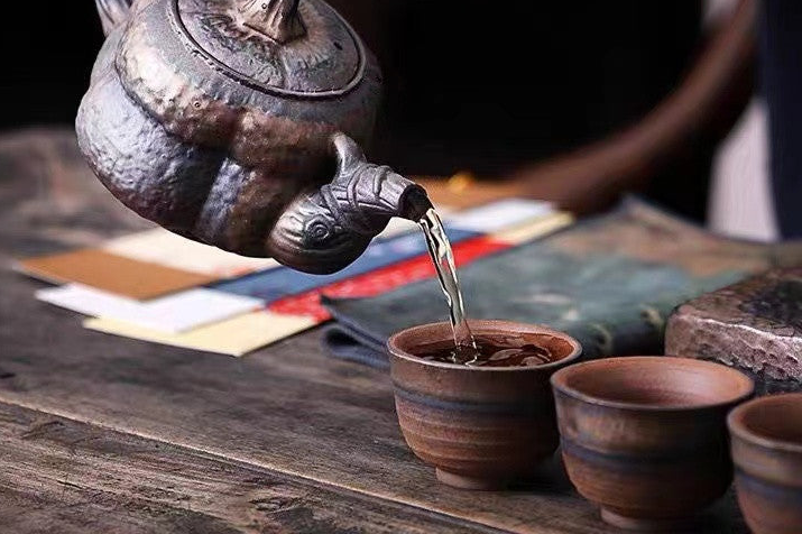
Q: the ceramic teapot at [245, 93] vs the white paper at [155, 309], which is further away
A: The white paper
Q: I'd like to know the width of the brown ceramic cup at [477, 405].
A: Approximately 2.2 inches
